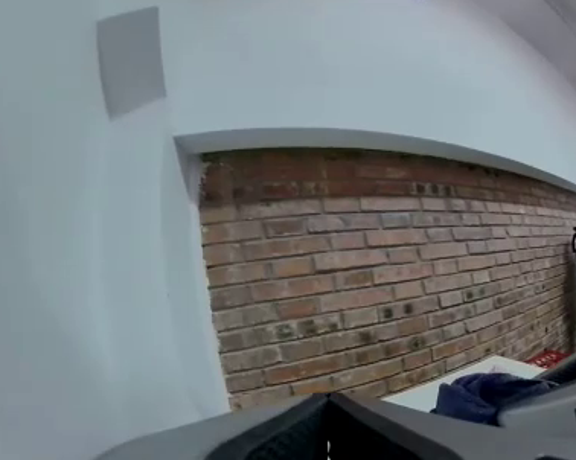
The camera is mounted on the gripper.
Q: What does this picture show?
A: A wide-angle view of a white wall with a recessed section of exposed brick, with a white surface and a dark blue cloth at the lower right and dark gripper parts along the bottom edge.
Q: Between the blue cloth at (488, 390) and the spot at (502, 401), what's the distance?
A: About 1.3cm.
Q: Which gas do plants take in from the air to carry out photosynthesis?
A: Carbon dioxide
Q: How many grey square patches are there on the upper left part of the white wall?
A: There is one grey patch on the wall.
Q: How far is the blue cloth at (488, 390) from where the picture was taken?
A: About 9.9cm.
